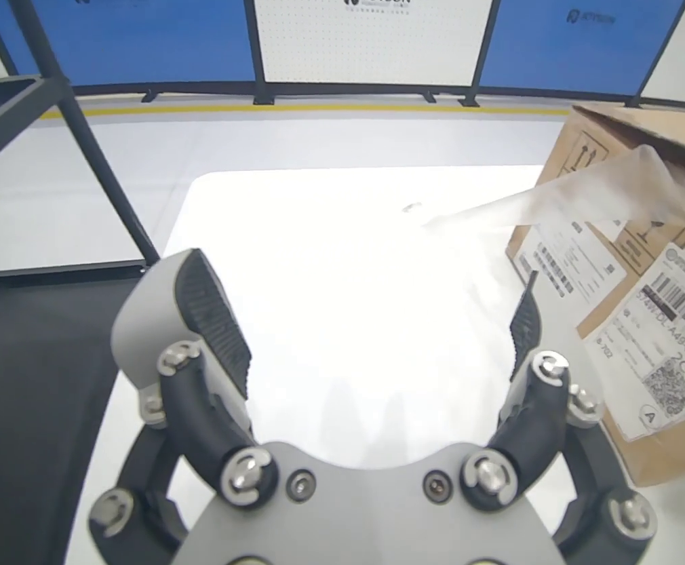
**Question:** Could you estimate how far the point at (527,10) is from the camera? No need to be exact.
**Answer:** 172 cm

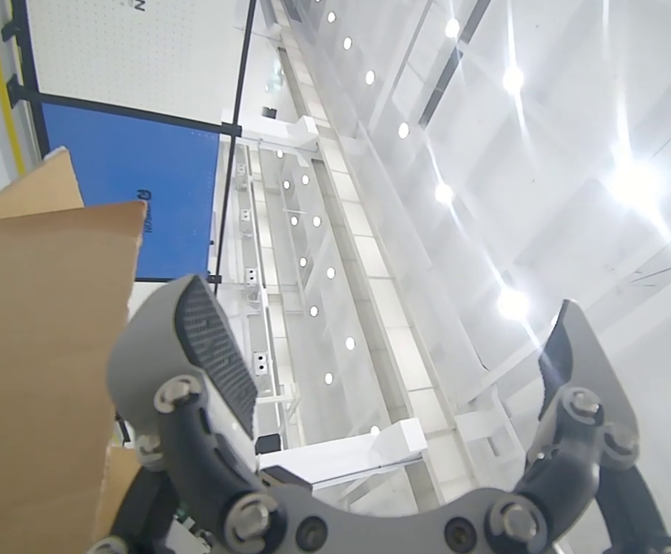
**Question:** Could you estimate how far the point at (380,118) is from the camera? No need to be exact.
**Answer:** 783 cm

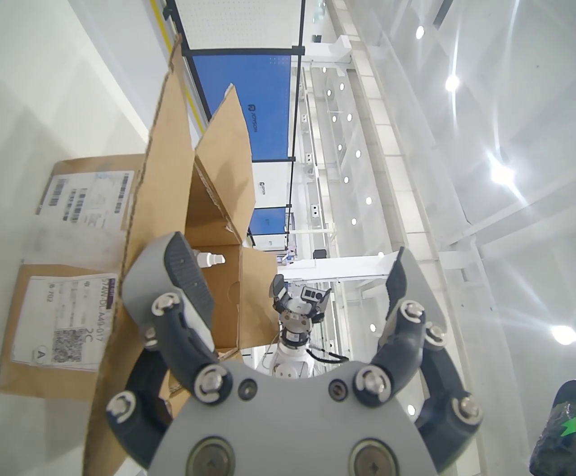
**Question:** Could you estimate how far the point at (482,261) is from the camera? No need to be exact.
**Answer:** 510 cm

